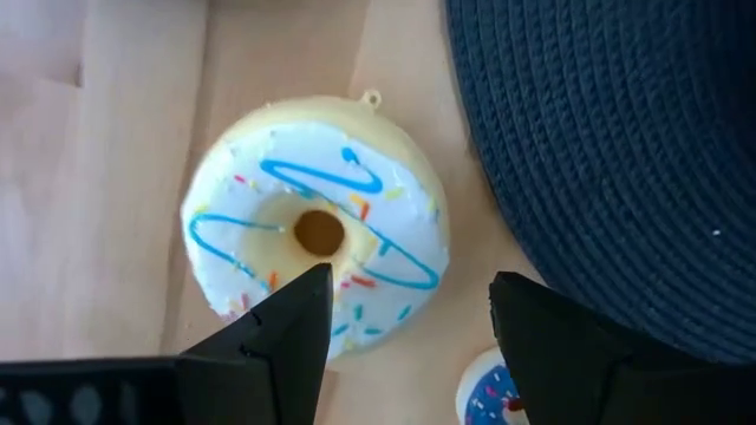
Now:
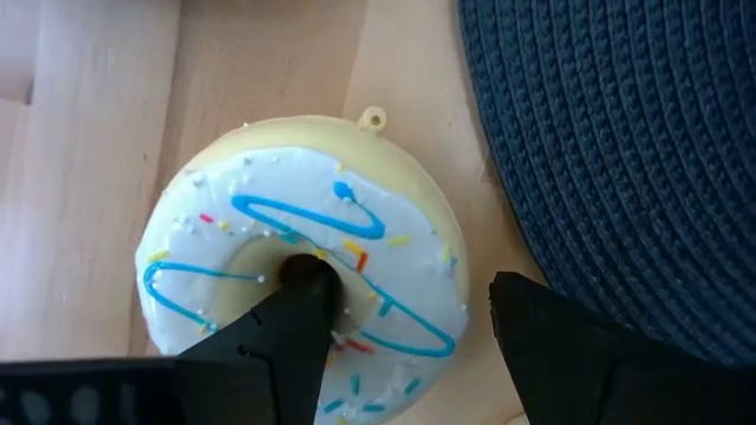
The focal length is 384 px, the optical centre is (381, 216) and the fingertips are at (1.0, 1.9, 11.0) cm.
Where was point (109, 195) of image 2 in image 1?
[151, 161]
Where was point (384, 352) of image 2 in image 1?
[382, 285]
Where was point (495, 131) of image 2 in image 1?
[475, 113]
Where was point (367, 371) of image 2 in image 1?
[368, 301]
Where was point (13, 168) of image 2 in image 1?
[68, 139]
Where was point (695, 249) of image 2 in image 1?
[637, 213]
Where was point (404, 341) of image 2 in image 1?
[398, 276]
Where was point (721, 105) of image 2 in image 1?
[662, 93]
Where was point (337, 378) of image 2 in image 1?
[343, 308]
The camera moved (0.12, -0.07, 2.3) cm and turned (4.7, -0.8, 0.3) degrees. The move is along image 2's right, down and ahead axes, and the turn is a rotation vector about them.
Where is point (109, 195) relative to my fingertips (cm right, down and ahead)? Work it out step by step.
Match in image 1: (151, 161)
Lens distortion: small
Without the rotation = (151, 161) rotated by (-4.7, 0.8, -0.3) degrees = (160, 194)
Parallax in x = 160 - 109 = 51 px
Pixels from centre = 160 - 381 = -221 px
Depth = (focal length * move right - pixels from centre * move ahead) / parallax = (384 * 0.12 - (-221) * 2.3) / 51 = (46.08 - (-508.3)) / 51 = 554.38 / 51 = 10.9 cm
Right of the camera = (x - centre x) * depth / focal length = (109 - 381) * 10.9 / 384 = -7.7 cm
Down from the camera = (y - centre y) * depth / focal length = (195 - 216) * 10.9 / 384 = -0.6 cm
From the fingertips = (right, down, depth) - fingertips = (-7.7, -0.6, 10.9) - (1.0, 1.9, 11.0) = (-8.7, -2.5, -0.1) cm
Would closing now pinch that exact spot? no
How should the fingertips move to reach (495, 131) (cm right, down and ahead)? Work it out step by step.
Match in image 1: (475, 113)
Lens distortion: small
Without the rotation = (475, 113) rotated by (-4.7, 0.8, -0.3) degrees = (478, 145)
Parallax in x = 478 - 495 = -17 px
Pixels from centre = 478 - 381 = 97 px
Depth = (focal length * move right - pixels from centre * move ahead) / parallax = (384 * 0.12 - 97 * 2.3) / (-17) = (46.08 - 223.1) / (-17) = -177.02 / (-17) = 10.4 cm
Right of the camera = (x - centre x) * depth / focal length = (495 - 381) * 10.4 / 384 = 3.1 cm
Down from the camera = (y - centre y) * depth / focal length = (131 - 216) * 10.4 / 384 = -2.3 cm
From the fingertips = (right, down, depth) - fingertips = (3.1, -2.3, 10.4) - (1.0, 1.9, 11.0) = (2.1, -4.2, -0.6) cm
Would closing now pinch that exact spot? no
